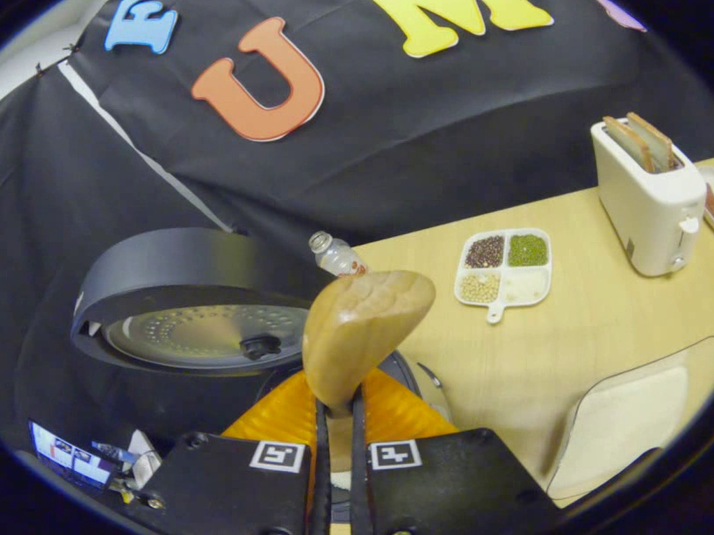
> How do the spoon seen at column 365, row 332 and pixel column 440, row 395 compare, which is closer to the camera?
The spoon seen at column 365, row 332.
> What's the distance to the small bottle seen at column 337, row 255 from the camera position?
Approximately 0.454 m.
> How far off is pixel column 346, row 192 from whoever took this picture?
Approximately 0.640 m.
